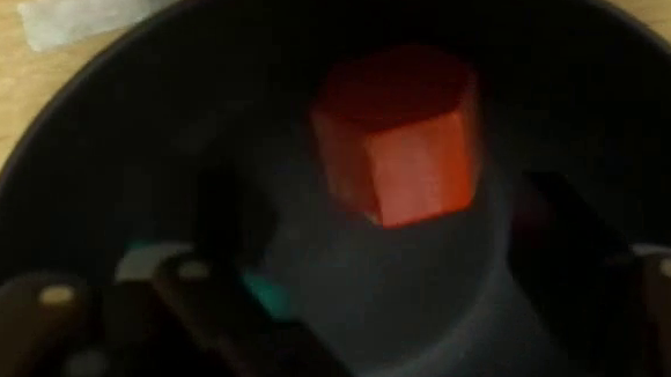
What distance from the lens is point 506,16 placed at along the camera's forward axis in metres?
0.17

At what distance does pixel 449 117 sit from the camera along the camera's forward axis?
0.600 feet

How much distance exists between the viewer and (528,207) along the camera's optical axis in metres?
0.17

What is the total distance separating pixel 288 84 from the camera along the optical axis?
0.705 feet

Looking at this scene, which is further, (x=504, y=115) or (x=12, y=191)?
(x=504, y=115)

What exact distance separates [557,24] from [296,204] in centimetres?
9.0

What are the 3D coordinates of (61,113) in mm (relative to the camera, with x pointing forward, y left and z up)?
(158, 53, 14)

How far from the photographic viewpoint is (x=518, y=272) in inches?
6.91

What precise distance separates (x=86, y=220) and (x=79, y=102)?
5.2 cm

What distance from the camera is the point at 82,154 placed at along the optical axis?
0.599 ft

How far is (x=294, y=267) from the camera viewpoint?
240 mm

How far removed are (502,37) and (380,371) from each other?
11.1 cm

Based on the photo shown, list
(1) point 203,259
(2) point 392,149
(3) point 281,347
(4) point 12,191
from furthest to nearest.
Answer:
(2) point 392,149, (4) point 12,191, (1) point 203,259, (3) point 281,347

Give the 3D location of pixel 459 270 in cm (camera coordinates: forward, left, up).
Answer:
(24.5, -3.4, -2.3)

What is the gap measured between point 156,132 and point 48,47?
38mm

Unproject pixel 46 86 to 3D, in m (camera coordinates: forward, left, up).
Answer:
(0.217, 0.076, 0.027)

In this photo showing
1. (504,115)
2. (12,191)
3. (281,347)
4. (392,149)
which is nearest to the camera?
(281,347)

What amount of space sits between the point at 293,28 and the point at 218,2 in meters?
0.04

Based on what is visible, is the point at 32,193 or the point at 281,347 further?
the point at 32,193

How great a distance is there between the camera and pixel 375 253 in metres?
0.24

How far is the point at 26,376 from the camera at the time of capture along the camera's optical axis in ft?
0.31

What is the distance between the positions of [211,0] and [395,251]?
0.365 feet

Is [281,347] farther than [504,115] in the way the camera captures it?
No
